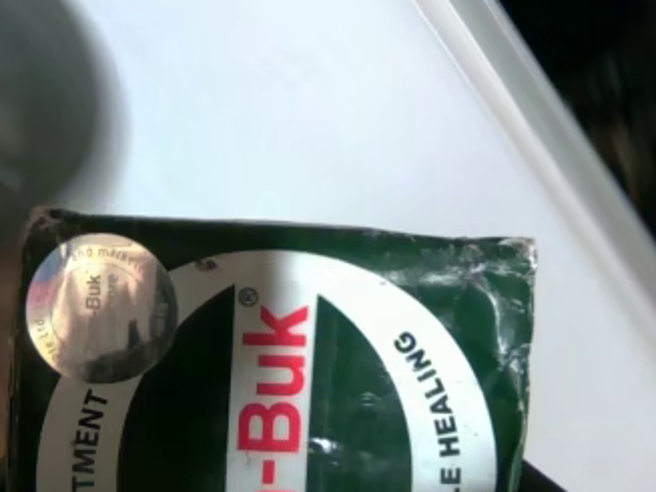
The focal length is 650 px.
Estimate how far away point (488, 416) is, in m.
0.08
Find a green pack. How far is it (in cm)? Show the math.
Location: (267, 446)
Edges: (10, 411), (523, 441)
Size in pixels = √((523 − 10)² + (441 − 411)²) = 514 px
Physical size ≈ 6.2 cm
Depth = focal length × physical size ÷ size in pixels = 650 × 6.2 ÷ 514 = 7.8 cm
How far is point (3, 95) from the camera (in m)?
0.28
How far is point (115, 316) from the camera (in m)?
0.08
